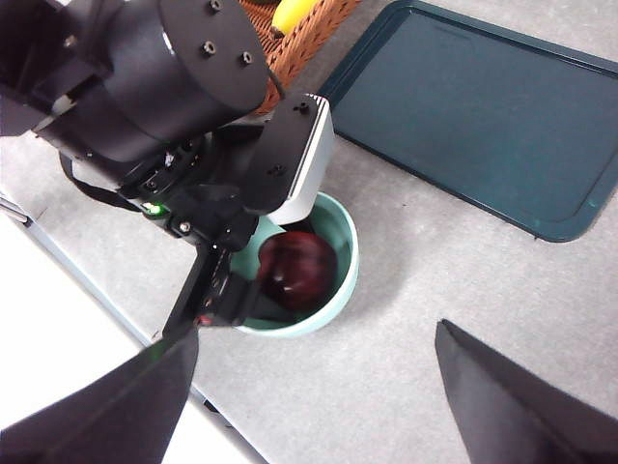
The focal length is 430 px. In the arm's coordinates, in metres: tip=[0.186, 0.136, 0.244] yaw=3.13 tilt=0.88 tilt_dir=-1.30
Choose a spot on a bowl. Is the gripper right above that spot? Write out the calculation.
Bowl: at (331, 221)
Spot straight below the gripper: (414, 404)
Offset right in the image ~ -0.045 m
Offset up in the image ~ 0.128 m
Image right, in the arm's axes = (cos(yaw), sin(yaw)) = (cos(3.13), sin(3.13)) = (-1.000, 0.012)
Image up, in the arm's axes = (-sin(yaw), cos(yaw)) = (-0.012, -1.000)
Move = offset right * image right + offset up * image up = -0.045 * (-1.000, 0.012) + 0.128 * (-0.012, -1.000) = (0.043, -0.129) m
Goal = tip + move = (0.186, 0.136) + (0.043, -0.129) = (0.229, 0.007) m
Length of the move = sqrt(0.043**2 + (-0.129)**2) = 0.136 m
Lined up (within 0.02 m)? 0.136 >= 0.02, so no
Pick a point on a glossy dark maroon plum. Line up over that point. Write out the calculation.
Glossy dark maroon plum: at (296, 271)
Spot straight below the gripper: (414, 404)
Offset right in the image ~ -0.065 m
Offset up in the image ~ 0.081 m
Image right, in the arm's axes = (cos(yaw), sin(yaw)) = (cos(3.13), sin(3.13)) = (-1.000, 0.012)
Image up, in the arm's axes = (-sin(yaw), cos(yaw)) = (-0.012, -1.000)
Move = offset right * image right + offset up * image up = -0.065 * (-1.000, 0.012) + 0.081 * (-0.012, -1.000) = (0.064, -0.082) m
Goal = tip + move = (0.186, 0.136) + (0.064, -0.082) = (0.250, 0.054) m
Length of the move = sqrt(0.064**2 + (-0.082)**2) = 0.104 m
Lined up to begin with (within 0.02 m)? 0.104 >= 0.02, so no
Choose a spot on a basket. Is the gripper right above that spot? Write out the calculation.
Basket: at (288, 53)
Spot straight below the gripper: (414, 404)
Offset right in the image ~ -0.076 m
Offset up in the image ~ 0.288 m
Image right, in the arm's axes = (cos(yaw), sin(yaw)) = (cos(3.13), sin(3.13)) = (-1.000, 0.012)
Image up, in the arm's axes = (-sin(yaw), cos(yaw)) = (-0.012, -1.000)
Move = offset right * image right + offset up * image up = -0.076 * (-1.000, 0.012) + 0.288 * (-0.012, -1.000) = (0.073, -0.289) m
Goal = tip + move = (0.186, 0.136) + (0.073, -0.289) = (0.259, -0.153) m
Length of the move = sqrt(0.073**2 + (-0.289)**2) = 0.298 m
Lined up (within 0.02 m)? 0.298 >= 0.02, so no
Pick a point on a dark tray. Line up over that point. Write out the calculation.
Dark tray: at (498, 115)
Spot straight below the gripper: (414, 404)
Offset right in the image ~ 0.093 m
Offset up in the image ~ 0.228 m
Image right, in the arm's axes = (cos(yaw), sin(yaw)) = (cos(3.13), sin(3.13)) = (-1.000, 0.012)
Image up, in the arm's axes = (-sin(yaw), cos(yaw)) = (-0.012, -1.000)
Move = offset right * image right + offset up * image up = 0.093 * (-1.000, 0.012) + 0.228 * (-0.012, -1.000) = (-0.096, -0.227) m
Goal = tip + move = (0.186, 0.136) + (-0.096, -0.227) = (0.090, -0.091) m
Length of the move = sqrt((-0.096)**2 + (-0.227)**2) = 0.246 m
Lined up to begin with (within 0.02 m)? 0.246 >= 0.02, so no
